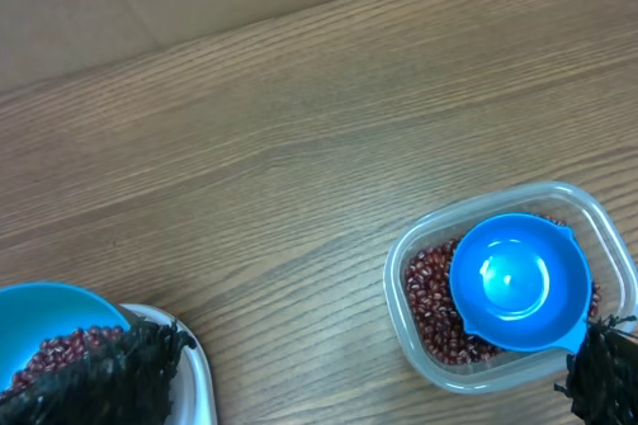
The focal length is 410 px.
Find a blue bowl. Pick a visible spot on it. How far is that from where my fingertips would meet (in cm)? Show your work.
Where the fingertips would meet: pixel (380, 346), depth ≈ 9.5 cm
Blue bowl: pixel (520, 281), depth ≈ 29.0 cm
Forward = object depth − fingertip depth = 29.0 − 9.5 = 19.5 cm
Right of the fingertips ≈ 9.9 cm
Down from the fingertips ≈ 2.6 cm
Straight-line distance = √(forward² + right² + down²) = √(19.5² + 9.9² + 2.6²) = 22.0 cm
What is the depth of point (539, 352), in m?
0.262
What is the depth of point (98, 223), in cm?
37.3
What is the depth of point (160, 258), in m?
0.359
